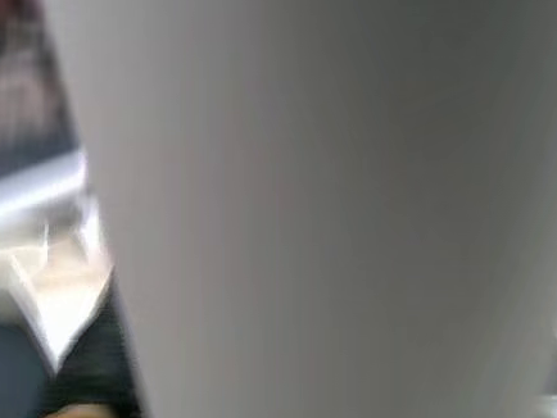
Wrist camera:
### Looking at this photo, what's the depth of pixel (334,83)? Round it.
About 0.04 m.

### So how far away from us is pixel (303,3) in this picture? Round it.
I'd estimate 0.04 m.

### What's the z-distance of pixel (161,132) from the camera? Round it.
Looks like 0.05 m.

